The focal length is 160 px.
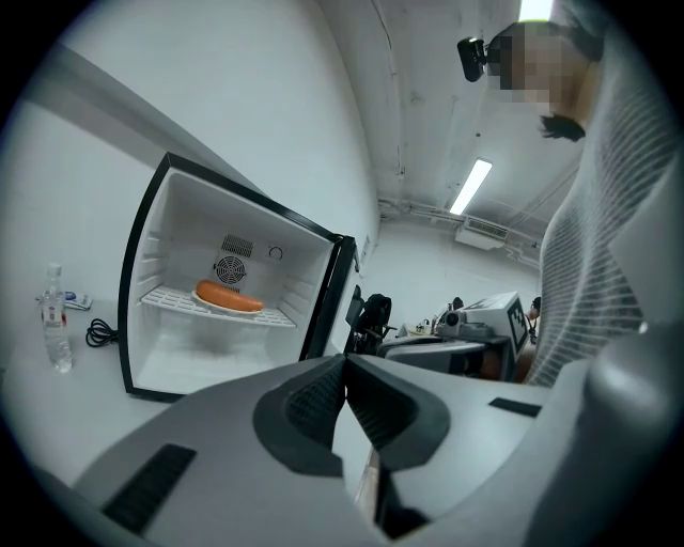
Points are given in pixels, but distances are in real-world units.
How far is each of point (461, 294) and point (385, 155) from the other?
10.467 feet

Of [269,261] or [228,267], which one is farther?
[269,261]

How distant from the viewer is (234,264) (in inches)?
16.84

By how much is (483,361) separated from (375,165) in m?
3.028

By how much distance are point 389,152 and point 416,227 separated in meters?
2.165

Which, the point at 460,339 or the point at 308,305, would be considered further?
the point at 308,305

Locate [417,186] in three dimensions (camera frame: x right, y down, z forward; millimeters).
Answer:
(1363, -1620, 2597)

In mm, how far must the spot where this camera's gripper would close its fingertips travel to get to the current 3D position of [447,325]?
147

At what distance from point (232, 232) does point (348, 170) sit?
5.798 ft

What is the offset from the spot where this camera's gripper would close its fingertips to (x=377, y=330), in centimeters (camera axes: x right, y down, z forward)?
(42.1, 64.5, 180.0)

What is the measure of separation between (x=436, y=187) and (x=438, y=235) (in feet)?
4.685

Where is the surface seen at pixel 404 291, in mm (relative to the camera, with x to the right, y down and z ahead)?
(1391, 381, 3509)

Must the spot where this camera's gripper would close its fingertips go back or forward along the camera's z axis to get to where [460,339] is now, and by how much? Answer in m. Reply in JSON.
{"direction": "forward", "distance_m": 0.053}

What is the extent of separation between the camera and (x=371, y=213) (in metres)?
3.130

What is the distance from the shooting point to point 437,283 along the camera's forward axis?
3330mm

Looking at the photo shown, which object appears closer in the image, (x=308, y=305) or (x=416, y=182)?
(x=308, y=305)

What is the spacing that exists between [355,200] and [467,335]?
2.301m

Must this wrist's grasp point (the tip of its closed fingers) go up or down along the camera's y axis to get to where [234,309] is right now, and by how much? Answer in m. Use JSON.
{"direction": "down", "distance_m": 0.029}

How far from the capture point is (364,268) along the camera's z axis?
378.3 centimetres

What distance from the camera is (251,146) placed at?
64.3cm

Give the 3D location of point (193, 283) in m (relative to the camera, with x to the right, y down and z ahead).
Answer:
(-0.423, 0.026, 0.362)

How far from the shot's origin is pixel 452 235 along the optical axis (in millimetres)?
3441

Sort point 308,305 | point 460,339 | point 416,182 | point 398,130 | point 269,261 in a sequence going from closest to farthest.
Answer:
point 460,339, point 308,305, point 269,261, point 398,130, point 416,182

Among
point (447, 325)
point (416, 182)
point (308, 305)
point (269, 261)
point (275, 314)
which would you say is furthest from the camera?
point (416, 182)

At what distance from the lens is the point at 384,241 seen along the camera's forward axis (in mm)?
3922

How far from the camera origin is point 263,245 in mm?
486

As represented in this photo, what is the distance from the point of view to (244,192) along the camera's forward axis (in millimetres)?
252
